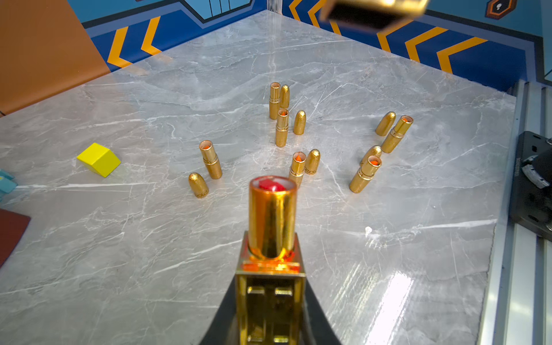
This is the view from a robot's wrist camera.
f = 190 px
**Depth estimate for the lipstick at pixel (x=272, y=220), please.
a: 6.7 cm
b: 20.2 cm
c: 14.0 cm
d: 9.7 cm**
a

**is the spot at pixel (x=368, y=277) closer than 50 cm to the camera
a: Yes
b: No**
a

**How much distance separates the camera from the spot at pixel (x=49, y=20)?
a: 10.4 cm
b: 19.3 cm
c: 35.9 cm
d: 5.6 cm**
c

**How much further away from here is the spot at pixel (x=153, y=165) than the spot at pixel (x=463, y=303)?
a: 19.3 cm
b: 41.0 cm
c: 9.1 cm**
c

